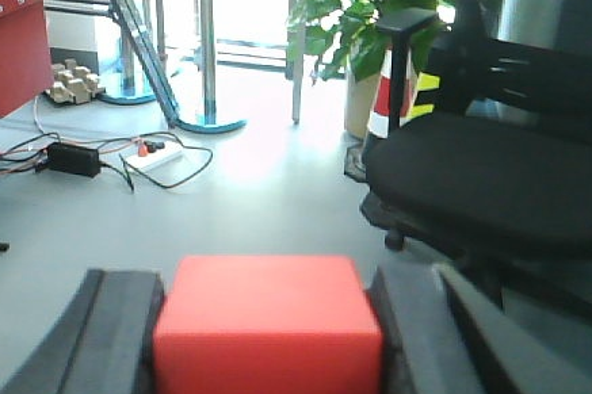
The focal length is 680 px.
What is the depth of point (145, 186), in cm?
217.7
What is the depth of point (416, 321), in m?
0.090
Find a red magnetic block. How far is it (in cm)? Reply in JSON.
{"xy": [267, 340], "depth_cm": 9.0}
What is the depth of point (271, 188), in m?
2.174
